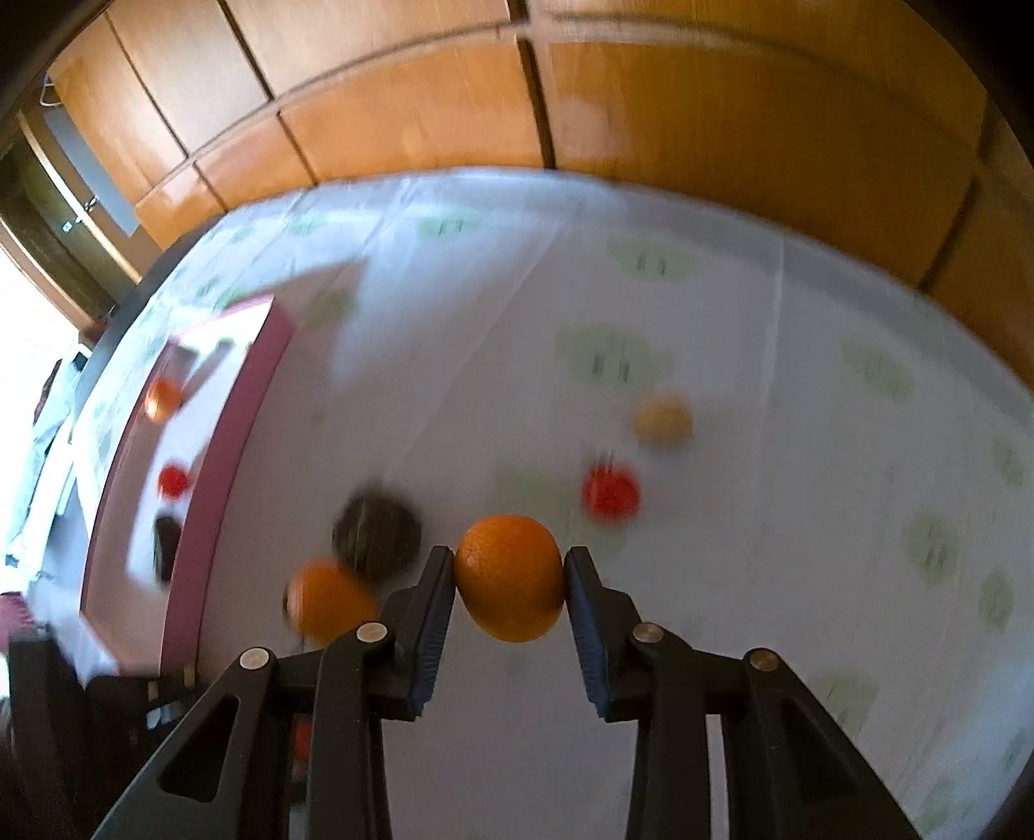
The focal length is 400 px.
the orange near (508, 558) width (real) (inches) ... 1.2
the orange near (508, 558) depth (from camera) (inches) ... 3.9
